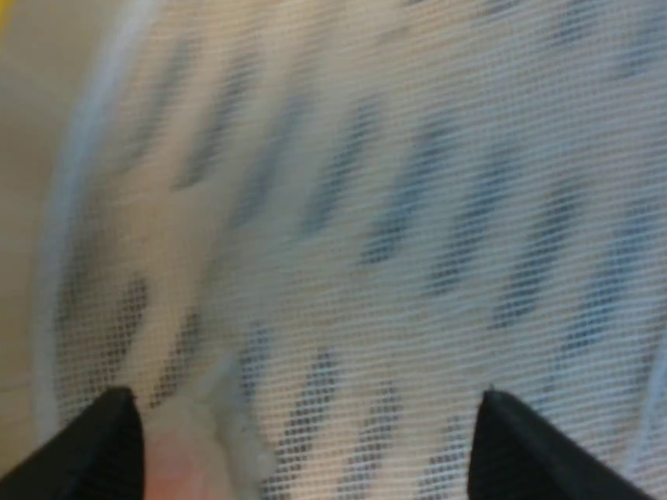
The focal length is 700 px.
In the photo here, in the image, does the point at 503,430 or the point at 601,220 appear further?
the point at 601,220

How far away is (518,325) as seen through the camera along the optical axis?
133 mm

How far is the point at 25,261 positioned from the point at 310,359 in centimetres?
6.0

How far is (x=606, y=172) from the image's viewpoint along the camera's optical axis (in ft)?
0.436

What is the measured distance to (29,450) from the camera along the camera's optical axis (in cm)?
13.7

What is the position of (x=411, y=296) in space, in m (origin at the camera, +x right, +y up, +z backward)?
(0.015, -0.009, -0.135)

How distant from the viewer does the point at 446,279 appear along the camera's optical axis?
0.135 meters

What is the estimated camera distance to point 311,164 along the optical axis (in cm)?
13.7

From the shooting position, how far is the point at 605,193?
0.133 m

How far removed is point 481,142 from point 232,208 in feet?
0.162

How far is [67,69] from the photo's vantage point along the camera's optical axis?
0.446 ft

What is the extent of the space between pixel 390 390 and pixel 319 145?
0.162 feet

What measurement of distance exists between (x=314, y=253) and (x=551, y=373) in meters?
0.050

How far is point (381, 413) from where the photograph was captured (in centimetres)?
13.4

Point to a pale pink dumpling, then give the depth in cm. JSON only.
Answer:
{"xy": [183, 467], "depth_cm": 13.6}

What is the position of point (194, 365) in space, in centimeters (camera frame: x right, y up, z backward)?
(-2.8, -2.3, -13.7)
